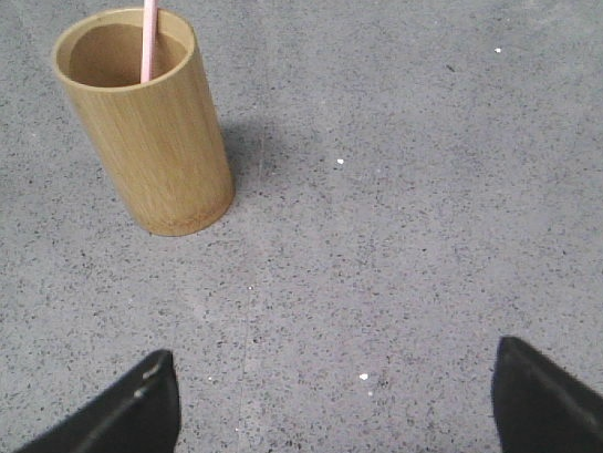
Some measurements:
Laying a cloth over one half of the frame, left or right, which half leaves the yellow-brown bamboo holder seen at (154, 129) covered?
left

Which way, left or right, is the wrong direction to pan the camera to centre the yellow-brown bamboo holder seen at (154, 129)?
right

